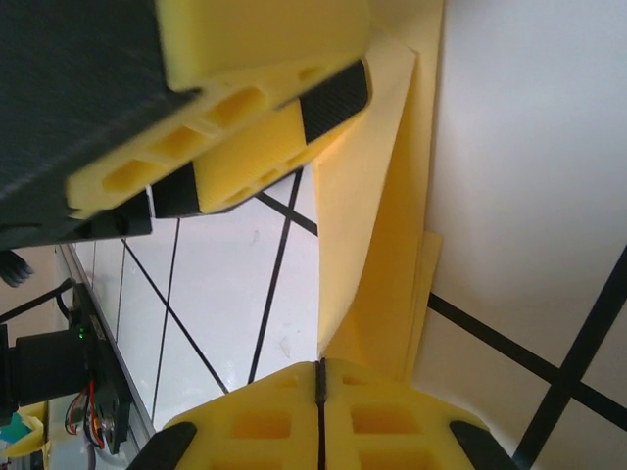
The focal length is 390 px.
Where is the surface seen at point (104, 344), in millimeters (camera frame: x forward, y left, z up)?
(361, 196, -99)

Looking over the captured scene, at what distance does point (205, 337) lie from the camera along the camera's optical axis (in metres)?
0.206

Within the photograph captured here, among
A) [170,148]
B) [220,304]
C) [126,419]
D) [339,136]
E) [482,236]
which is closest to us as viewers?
[170,148]

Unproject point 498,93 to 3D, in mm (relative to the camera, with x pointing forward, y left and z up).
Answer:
(88, -42, 33)

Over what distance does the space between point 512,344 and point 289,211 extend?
8.8cm

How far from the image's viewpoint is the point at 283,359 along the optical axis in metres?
0.154

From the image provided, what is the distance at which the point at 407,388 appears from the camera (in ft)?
0.242

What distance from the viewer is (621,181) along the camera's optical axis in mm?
71

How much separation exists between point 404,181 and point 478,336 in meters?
0.044

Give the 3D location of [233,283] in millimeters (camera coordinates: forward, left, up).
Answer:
(182, 37, -21)

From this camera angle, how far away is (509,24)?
0.280 ft

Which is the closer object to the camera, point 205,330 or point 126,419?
point 205,330

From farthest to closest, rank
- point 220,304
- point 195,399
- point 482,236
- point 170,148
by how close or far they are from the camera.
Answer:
point 195,399 > point 220,304 > point 482,236 > point 170,148

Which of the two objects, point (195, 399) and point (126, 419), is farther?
point (126, 419)

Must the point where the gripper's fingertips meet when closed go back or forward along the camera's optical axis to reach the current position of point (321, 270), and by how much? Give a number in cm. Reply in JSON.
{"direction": "forward", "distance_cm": 3.9}

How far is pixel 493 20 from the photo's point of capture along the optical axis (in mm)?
88

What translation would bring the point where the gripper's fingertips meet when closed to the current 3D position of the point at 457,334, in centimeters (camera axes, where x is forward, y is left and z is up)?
(0.4, -3.4, 1.0)

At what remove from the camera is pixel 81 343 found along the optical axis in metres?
0.368

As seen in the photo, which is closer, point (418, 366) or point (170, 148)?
point (170, 148)

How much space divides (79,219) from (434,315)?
0.278 ft

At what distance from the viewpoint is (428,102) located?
9.9 centimetres

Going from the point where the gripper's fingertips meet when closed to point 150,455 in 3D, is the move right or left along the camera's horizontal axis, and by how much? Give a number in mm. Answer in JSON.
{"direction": "left", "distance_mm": 26}

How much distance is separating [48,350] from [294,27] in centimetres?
39.9

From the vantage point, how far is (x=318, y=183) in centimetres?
13.1

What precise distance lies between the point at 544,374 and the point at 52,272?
2.350 ft

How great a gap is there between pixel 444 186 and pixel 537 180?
0.022m

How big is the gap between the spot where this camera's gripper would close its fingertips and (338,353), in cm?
3.2
